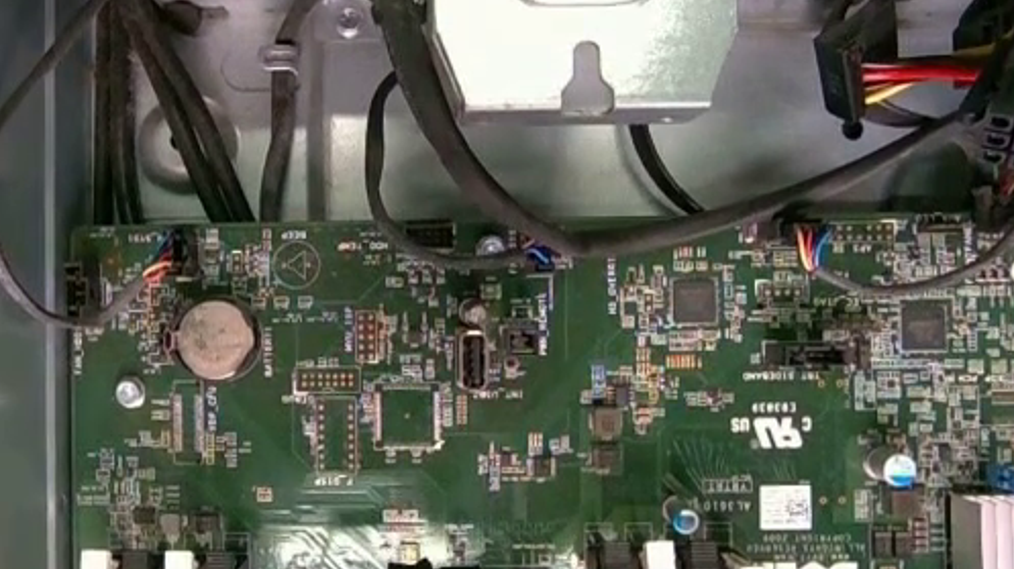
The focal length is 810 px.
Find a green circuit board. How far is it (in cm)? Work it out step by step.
Position in the image: (513, 421)
Opposite edges: (72, 482), (947, 496)
Apparent span = sqrt((947 - 72)**2 + (496 - 482)**2) = 875 px
True span ~ 22.6 cm
Depth = focal length * true span / apparent span = 810 * 22.6 / 875 = 20.9 cm
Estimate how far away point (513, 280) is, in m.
0.21
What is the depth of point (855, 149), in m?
0.22
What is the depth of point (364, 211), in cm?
22.4
